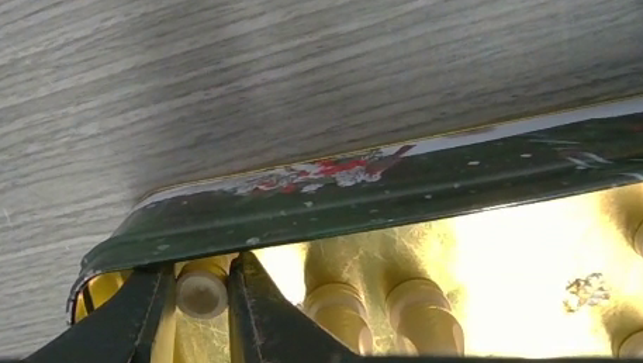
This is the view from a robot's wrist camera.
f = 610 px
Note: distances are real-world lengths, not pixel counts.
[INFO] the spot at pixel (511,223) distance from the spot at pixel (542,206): 0.3 in.
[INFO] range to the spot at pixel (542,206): 6.8 in.
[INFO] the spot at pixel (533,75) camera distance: 6.5 in.
